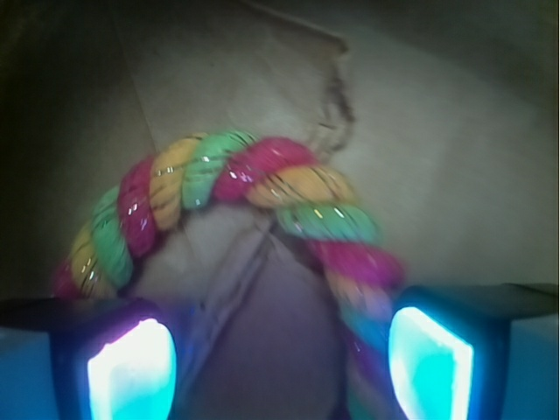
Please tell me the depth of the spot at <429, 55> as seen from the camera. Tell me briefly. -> Depth: 0.083 metres.
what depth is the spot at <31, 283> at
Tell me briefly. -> Roughly 0.079 metres.
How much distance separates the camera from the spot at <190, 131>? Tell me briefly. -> 0.084 metres or so.
